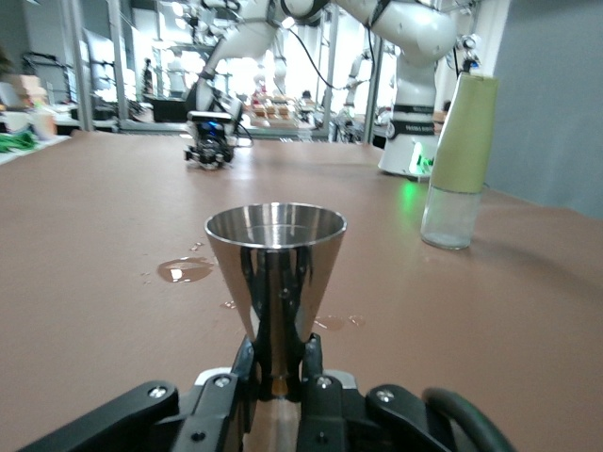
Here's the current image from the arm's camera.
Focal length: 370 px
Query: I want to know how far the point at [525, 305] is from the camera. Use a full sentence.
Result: In camera coordinates, the point at [525, 305] has a depth of 38.7 centimetres.
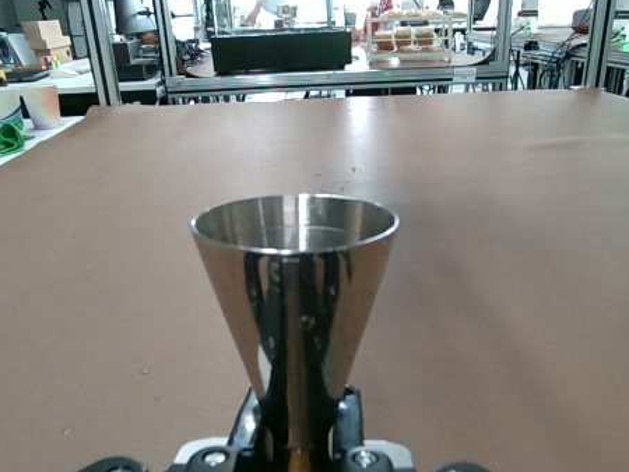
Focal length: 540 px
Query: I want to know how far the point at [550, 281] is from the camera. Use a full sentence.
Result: In camera coordinates, the point at [550, 281] has a depth of 41.9 centimetres.
